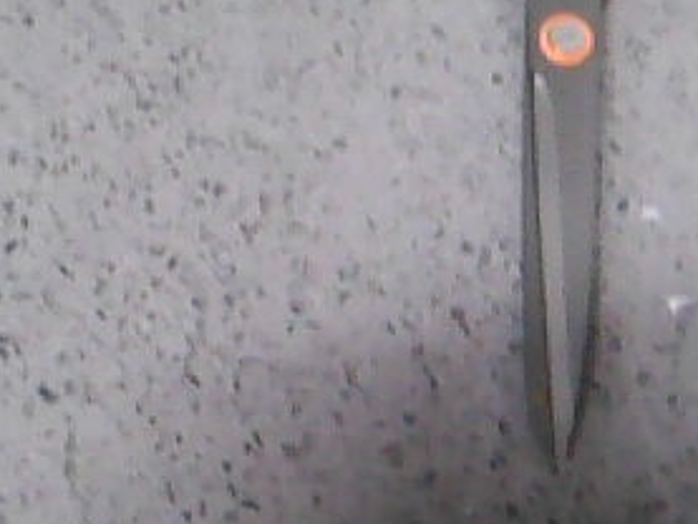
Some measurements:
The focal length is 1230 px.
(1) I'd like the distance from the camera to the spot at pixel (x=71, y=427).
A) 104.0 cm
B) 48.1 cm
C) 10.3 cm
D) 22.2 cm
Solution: D
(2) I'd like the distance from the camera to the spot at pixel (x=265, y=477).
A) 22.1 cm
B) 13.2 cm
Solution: A
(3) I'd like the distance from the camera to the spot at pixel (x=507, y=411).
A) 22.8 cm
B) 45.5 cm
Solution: A
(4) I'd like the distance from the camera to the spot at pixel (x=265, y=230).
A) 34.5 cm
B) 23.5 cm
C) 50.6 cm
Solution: B
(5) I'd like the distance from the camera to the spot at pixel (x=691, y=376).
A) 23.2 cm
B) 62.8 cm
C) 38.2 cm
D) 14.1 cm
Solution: A
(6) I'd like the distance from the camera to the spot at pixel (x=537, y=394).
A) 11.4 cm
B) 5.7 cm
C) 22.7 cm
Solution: C
